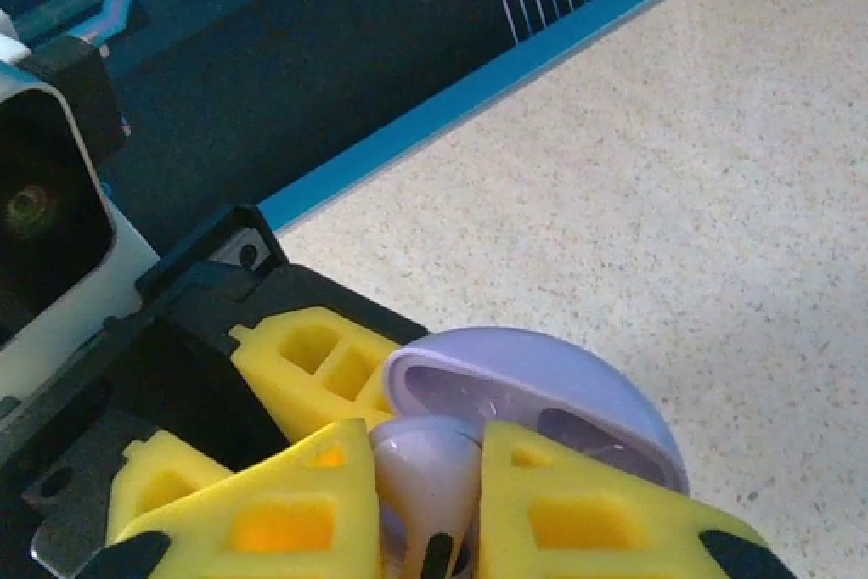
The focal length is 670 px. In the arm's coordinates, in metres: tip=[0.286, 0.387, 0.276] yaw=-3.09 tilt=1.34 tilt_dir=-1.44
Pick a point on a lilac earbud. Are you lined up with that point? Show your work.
Lilac earbud: pixel (422, 472)
Going straight down, the gripper lands at: (430, 460)
Gap right in the picture ≈ 0.003 m
Gap up in the picture ≈ -0.007 m
Picture right, in the arm's axes = (cos(yaw), sin(yaw)) = (cos(-3.09), sin(-3.09)) = (-0.999, -0.052)
Picture up, in the arm's axes = (-sin(yaw), cos(yaw)) = (0.052, -0.999)
Move = gap right × picture right + gap up × picture up = 0.003 × (-0.999, -0.052) + (-0.007) × (0.052, -0.999) = (-0.003, 0.007) m
New position = tip + move = (0.286, 0.387) + (-0.003, 0.007) = (0.283, 0.394) m
Distance to move = √((-0.003)² + 0.007²) = 0.008 m
Lined up (within 0.02 m)? 0.008 < 0.02, so yes
